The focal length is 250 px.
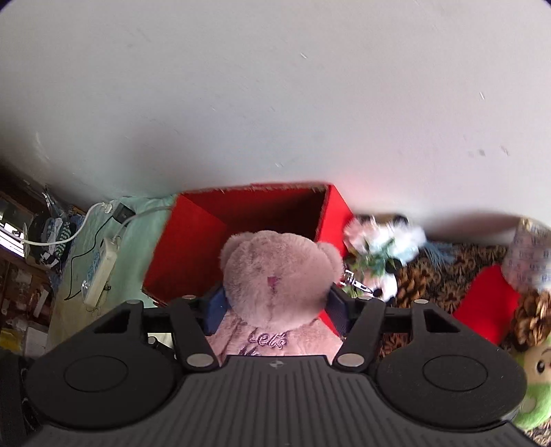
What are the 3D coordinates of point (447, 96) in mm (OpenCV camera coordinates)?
(116, -87, 126)

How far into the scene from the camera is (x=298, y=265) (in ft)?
0.390

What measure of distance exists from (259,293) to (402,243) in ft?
0.700

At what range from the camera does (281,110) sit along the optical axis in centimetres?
20.0

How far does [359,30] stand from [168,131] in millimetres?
246

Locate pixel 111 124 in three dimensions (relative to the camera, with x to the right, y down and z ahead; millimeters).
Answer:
(-237, -146, 291)

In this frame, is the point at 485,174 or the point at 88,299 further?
the point at 88,299

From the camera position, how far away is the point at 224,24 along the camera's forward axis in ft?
0.431

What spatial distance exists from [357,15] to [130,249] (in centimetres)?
53.9

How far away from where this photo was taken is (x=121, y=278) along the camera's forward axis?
1.513 ft

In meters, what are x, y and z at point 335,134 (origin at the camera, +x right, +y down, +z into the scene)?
(0.052, -0.079, 0.207)

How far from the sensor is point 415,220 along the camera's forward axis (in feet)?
0.928

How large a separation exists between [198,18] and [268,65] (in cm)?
6.5

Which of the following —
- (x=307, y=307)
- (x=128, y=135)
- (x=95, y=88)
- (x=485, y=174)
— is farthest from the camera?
(x=128, y=135)

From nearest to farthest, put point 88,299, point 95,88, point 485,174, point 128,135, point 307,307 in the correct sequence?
point 307,307 → point 485,174 → point 95,88 → point 128,135 → point 88,299

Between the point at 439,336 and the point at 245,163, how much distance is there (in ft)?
0.905

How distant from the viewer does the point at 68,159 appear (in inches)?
19.07

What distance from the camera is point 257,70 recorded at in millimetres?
166

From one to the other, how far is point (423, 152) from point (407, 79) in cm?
7.3

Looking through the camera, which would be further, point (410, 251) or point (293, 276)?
point (410, 251)

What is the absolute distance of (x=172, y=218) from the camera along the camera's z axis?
0.450 m

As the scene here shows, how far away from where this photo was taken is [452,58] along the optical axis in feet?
0.325

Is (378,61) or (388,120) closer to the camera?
(378,61)
